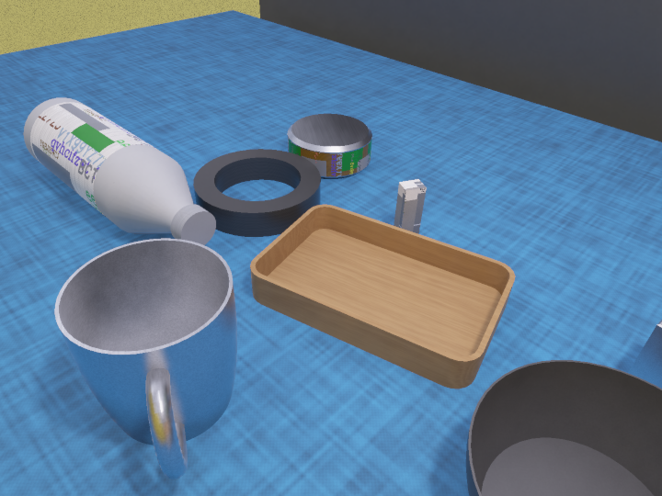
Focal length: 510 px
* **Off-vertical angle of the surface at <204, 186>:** 90 deg
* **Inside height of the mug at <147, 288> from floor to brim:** 76 mm
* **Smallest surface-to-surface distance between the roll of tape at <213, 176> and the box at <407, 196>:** 71 mm
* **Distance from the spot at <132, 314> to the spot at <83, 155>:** 171 mm
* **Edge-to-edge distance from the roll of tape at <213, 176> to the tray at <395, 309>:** 13 mm
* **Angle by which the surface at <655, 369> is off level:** 90 deg
